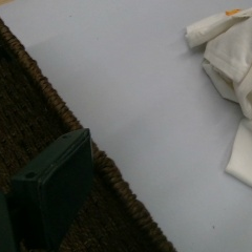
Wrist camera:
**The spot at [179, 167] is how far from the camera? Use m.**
Approx. 0.233 meters

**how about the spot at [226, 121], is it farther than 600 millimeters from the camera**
No

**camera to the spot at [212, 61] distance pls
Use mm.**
Approx. 248 millimeters

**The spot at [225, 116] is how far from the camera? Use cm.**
Approx. 25.7 centimeters

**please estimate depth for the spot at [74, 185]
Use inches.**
Approx. 3.1 inches

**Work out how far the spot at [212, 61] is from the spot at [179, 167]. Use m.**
Approx. 0.126 meters

